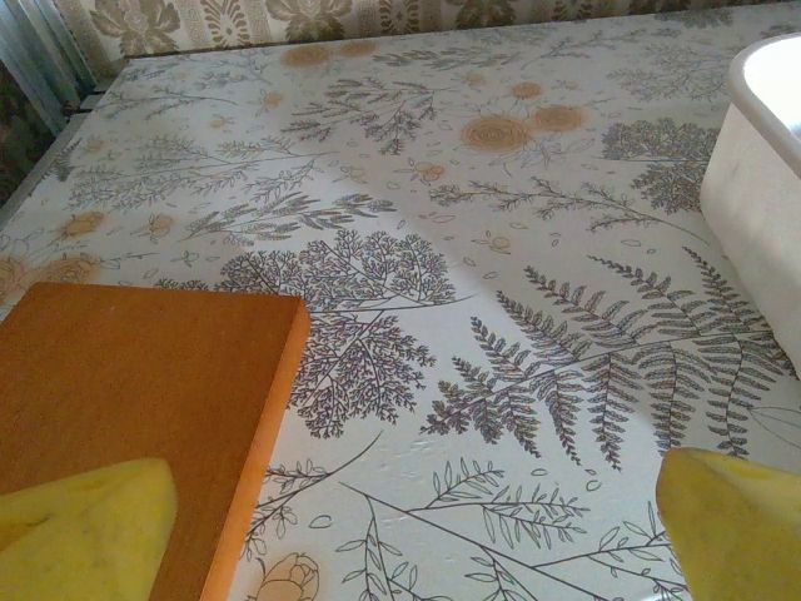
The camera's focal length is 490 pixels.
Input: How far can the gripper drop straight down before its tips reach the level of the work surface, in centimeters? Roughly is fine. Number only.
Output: 7
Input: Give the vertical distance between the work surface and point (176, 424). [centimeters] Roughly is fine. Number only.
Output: 2
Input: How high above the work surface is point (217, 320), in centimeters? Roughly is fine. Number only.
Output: 2
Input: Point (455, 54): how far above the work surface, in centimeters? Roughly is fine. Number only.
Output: 0
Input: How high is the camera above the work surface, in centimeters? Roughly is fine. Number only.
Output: 16
